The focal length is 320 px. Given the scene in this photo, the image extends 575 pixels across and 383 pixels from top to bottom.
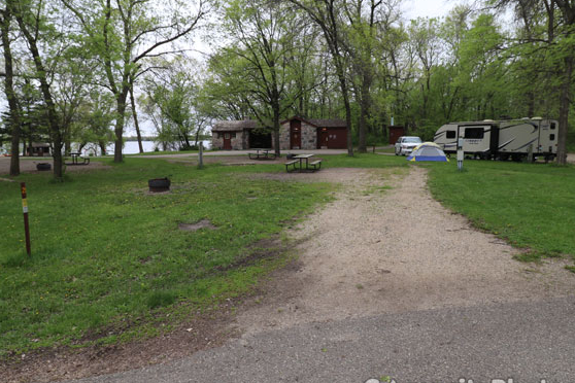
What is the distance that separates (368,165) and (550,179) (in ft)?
27.3

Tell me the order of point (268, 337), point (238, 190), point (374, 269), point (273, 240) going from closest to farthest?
point (268, 337) < point (374, 269) < point (273, 240) < point (238, 190)

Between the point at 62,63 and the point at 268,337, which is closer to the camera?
the point at 268,337

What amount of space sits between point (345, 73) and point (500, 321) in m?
19.6

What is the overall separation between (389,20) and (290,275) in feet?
89.9

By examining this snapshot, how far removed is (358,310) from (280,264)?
1750 millimetres

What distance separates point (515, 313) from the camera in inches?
137

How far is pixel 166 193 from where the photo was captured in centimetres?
1083

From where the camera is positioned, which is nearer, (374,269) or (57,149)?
(374,269)

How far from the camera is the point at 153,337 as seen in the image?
3.34 m

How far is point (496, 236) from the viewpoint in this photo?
20.4 ft

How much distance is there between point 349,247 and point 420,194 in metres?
5.66

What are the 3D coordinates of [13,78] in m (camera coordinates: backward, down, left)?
(-12.47, -4.39, 10.61)

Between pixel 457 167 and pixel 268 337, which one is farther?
pixel 457 167

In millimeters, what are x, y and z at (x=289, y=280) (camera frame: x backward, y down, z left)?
(-4546, 1232, -22)

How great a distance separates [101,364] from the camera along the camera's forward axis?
293cm

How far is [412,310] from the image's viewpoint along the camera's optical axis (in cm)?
360

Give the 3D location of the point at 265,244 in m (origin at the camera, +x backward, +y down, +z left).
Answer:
(-6.05, 0.98, 0.41)

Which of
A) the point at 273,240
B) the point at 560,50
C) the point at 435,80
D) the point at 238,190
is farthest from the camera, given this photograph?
the point at 435,80

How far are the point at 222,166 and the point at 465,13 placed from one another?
16471mm

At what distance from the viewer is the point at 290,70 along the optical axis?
78.2 feet

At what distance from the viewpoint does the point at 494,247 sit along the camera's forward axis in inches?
221

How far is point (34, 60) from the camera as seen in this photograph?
11761 mm
